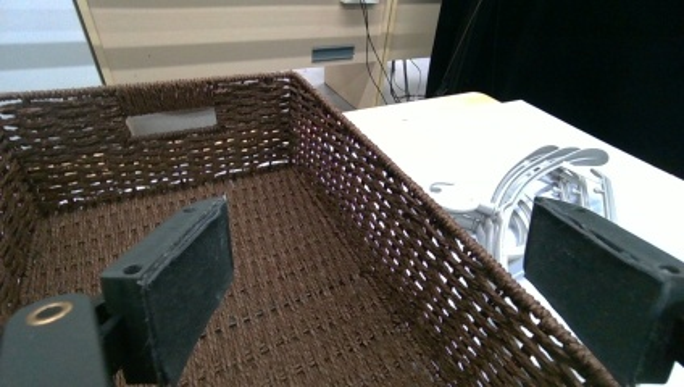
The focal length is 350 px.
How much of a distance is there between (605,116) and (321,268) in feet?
3.916

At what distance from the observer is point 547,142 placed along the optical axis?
555 mm

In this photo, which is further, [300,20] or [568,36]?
[300,20]

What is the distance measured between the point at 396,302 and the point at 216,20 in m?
1.321

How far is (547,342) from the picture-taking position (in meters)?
0.165

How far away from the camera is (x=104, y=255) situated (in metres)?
0.296

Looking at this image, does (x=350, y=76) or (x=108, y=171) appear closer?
(x=108, y=171)

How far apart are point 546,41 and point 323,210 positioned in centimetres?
131.5

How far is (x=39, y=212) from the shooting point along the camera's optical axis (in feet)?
1.045

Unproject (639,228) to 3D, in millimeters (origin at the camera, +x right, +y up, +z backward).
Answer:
(346, -41, -405)

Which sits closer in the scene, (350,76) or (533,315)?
(533,315)

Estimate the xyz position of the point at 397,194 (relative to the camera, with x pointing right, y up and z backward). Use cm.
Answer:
(3.9, -0.1, -24.6)

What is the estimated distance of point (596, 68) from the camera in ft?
3.619

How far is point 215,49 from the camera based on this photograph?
4.351ft

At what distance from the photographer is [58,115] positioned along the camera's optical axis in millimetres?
292

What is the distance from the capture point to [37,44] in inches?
41.29

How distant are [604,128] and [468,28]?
612mm
